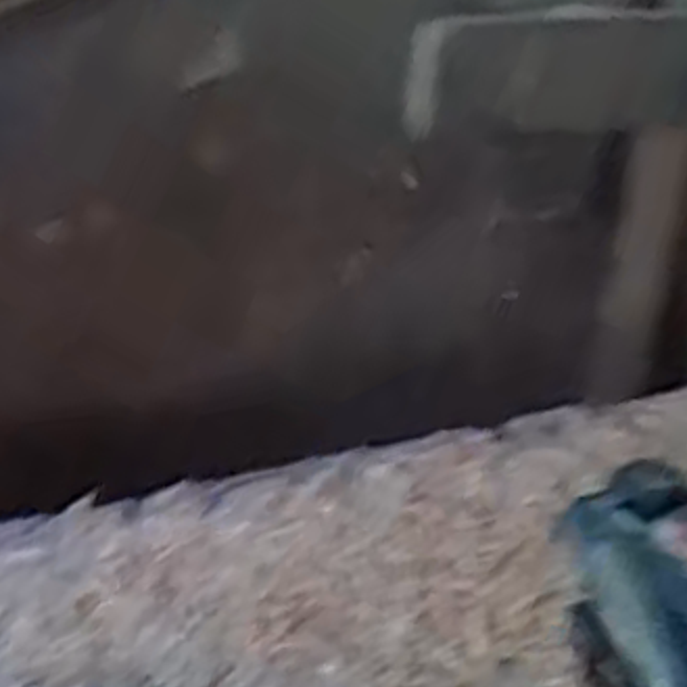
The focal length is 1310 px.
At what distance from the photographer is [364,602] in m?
0.85

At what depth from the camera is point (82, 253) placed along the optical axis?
1.21m

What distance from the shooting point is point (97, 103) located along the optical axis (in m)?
1.08

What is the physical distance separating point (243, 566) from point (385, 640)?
0.366ft

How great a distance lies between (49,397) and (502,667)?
0.65 metres

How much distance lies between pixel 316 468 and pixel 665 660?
304 mm

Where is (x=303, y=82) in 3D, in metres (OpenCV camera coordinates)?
(-0.032, -0.205, 1.086)

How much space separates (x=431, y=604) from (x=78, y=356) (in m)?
0.56

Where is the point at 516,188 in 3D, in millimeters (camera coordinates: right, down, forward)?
(167, -146, 1301)

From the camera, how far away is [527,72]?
1.18 m

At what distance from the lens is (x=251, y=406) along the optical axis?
1.35 metres

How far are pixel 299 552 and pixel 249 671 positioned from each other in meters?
0.10

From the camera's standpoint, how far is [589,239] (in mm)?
1257

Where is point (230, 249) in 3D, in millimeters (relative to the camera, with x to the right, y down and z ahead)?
(-104, -84, 1225)

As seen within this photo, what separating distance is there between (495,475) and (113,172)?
44.2cm

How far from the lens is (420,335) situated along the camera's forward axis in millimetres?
1318

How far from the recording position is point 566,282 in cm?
129.2

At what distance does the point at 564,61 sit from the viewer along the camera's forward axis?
1.17 m
